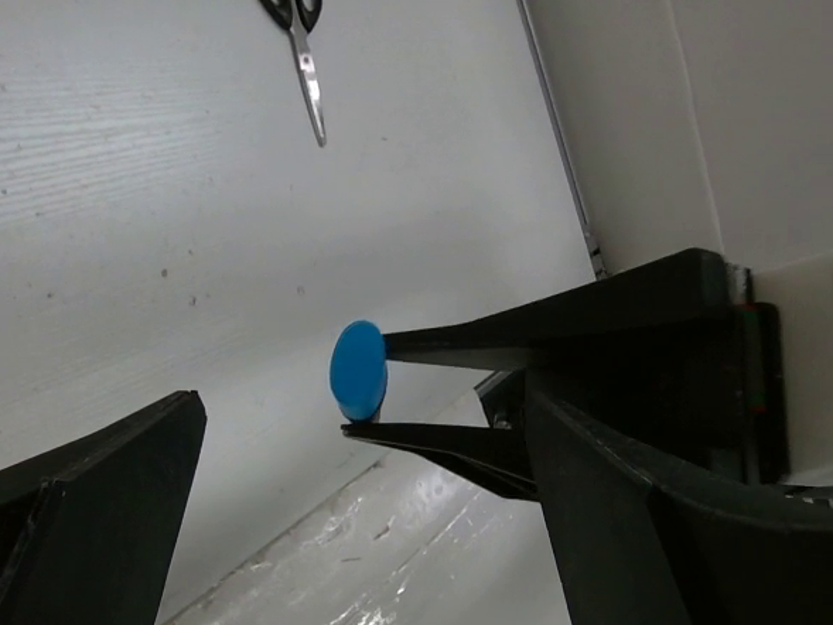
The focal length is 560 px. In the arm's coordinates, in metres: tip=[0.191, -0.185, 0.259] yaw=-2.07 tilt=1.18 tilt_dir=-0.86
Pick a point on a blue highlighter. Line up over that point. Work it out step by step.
Blue highlighter: at (359, 354)
Spot straight below the gripper: (109, 418)
Gap right in the picture ≈ 0.018 m
Gap up in the picture ≈ 0.017 m
Picture right, in the arm's axes = (cos(yaw), sin(yaw)) = (cos(-2.07), sin(-2.07)) = (-0.479, -0.878)
Picture up, in the arm's axes = (-sin(yaw), cos(yaw)) = (0.878, -0.479)
Move = gap right × picture right + gap up × picture up = 0.018 × (-0.479, -0.878) + 0.017 × (0.878, -0.479) = (0.006, -0.024) m
Goal = tip + move = (0.191, -0.185) + (0.006, -0.024) = (0.197, -0.209) m
Length of the move = √(0.006² + (-0.024)²) = 0.025 m
Lined up before the move (within 0.02 m)? 0.025 ≥ 0.02, so no
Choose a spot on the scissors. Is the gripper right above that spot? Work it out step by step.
Scissors: at (297, 19)
Spot straight below the gripper: (109, 418)
Gap right in the picture ≈ 0.120 m
Gap up in the picture ≈ 0.329 m
Picture right, in the arm's axes = (cos(yaw), sin(yaw)) = (cos(-2.07), sin(-2.07)) = (-0.479, -0.878)
Picture up, in the arm's axes = (-sin(yaw), cos(yaw)) = (0.878, -0.479)
Move = gap right × picture right + gap up × picture up = 0.120 × (-0.479, -0.878) + 0.329 × (0.878, -0.479) = (0.231, -0.263) m
Goal = tip + move = (0.191, -0.185) + (0.231, -0.263) = (0.422, -0.448) m
Length of the move = √(0.231² + (-0.263)²) = 0.350 m
Lined up (within 0.02 m)? 0.350 ≥ 0.02, so no
